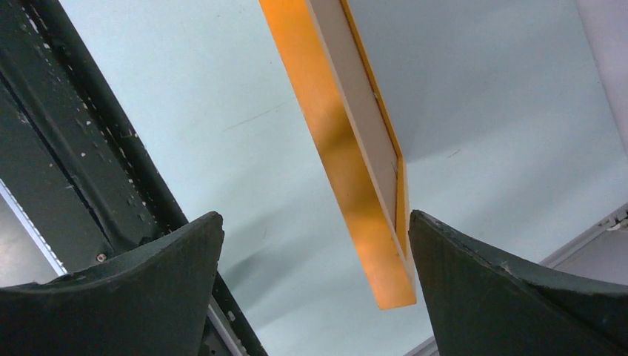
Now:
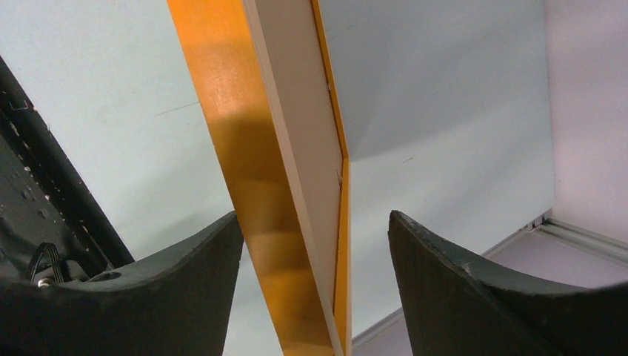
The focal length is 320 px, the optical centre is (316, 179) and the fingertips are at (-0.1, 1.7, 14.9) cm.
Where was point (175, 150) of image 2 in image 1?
[240, 159]
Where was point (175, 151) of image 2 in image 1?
[240, 160]
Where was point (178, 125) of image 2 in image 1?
[241, 138]
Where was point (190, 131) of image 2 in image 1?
[252, 142]
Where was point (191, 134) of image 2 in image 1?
[252, 145]
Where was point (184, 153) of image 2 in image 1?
[248, 161]
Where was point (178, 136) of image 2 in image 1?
[241, 147]
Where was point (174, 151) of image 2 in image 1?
[239, 160]
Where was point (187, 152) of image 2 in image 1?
[251, 161]
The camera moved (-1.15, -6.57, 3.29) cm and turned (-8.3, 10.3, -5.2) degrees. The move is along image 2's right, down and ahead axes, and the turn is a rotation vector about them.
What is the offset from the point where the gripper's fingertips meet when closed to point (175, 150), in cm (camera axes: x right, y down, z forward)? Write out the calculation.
In image 1: (240, 159)
Lens distortion: small
Without the rotation = (240, 159) rotated by (8.3, -10.3, 5.2) degrees = (178, 99)
Disparity in y = 99 - 150 = -51 px
Pixels from centre = 99 - 179 = -80 px
Depth = (focal length * move down - pixels from centre * move ahead) / disparity = (320 * (-6.57) - (-80) * 3.29) / (-51) = (-2102.4 - (-263.2)) / (-51) = -1839.2 / (-51) = 36.1 cm
Right of the camera = (x - centre x) * depth / focal length = (175 - 316) * 36.1 / 320 = -15.9 cm
Down from the camera = (y - centre y) * depth / focal length = (150 - 179) * 36.1 / 320 = -3.3 cm
From the fingertips = (right, down, depth) - fingertips = (-15.9, -3.3, 36.1) - (-0.1, 1.7, 14.9) = (-15.8, -5.0, 21.2) cm
Between the fingers? no
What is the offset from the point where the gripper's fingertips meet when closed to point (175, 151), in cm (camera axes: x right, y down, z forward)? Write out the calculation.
In image 1: (240, 160)
Lens distortion: small
Without the rotation = (240, 160) rotated by (8.3, -10.3, 5.2) degrees = (178, 100)
Disparity in y = 100 - 151 = -51 px
Pixels from centre = 100 - 179 = -79 px
Depth = (focal length * move down - pixels from centre * move ahead) / disparity = (320 * (-6.57) - (-79) * 3.29) / (-51) = (-2102.4 - (-259.91)) / (-51) = -1842.49 / (-51) = 36.1 cm
Right of the camera = (x - centre x) * depth / focal length = (175 - 316) * 36.1 / 320 = -15.9 cm
Down from the camera = (y - centre y) * depth / focal length = (151 - 179) * 36.1 / 320 = -3.2 cm
From the fingertips = (right, down, depth) - fingertips = (-15.9, -3.2, 36.1) - (-0.1, 1.7, 14.9) = (-15.8, -4.9, 21.2) cm
Between the fingers? no
